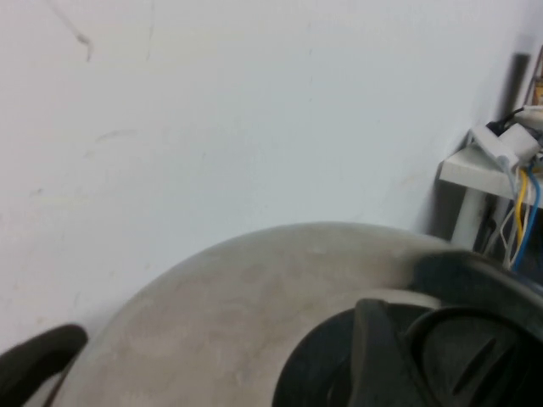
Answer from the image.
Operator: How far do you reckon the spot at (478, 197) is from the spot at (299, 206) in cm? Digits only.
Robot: 59.3
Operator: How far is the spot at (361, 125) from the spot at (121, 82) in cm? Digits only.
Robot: 32.5
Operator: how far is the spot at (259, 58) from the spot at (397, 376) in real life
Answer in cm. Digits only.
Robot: 29.5
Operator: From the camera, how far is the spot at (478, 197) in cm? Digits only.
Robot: 93.3
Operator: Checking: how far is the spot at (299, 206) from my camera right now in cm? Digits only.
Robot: 45.7
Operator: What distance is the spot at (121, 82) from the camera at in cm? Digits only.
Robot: 25.3
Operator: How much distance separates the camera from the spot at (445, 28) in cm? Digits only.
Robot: 67.7
